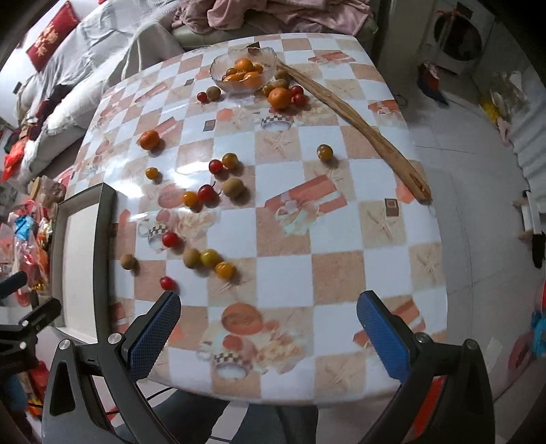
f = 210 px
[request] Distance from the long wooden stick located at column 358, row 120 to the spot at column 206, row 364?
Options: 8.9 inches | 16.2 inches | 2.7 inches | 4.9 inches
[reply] 16.2 inches
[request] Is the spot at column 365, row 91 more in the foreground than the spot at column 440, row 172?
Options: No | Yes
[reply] Yes
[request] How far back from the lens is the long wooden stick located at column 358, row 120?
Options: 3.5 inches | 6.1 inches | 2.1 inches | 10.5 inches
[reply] 10.5 inches
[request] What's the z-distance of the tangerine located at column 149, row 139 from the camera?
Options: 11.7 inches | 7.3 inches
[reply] 11.7 inches
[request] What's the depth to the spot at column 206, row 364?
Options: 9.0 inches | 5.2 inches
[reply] 9.0 inches
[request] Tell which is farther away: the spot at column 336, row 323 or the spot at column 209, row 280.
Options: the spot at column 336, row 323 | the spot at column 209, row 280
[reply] the spot at column 209, row 280
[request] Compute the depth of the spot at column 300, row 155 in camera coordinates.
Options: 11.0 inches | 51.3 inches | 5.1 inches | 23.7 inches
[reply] 11.0 inches
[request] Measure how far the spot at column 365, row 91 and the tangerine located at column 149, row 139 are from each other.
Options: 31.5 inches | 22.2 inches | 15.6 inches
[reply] 15.6 inches
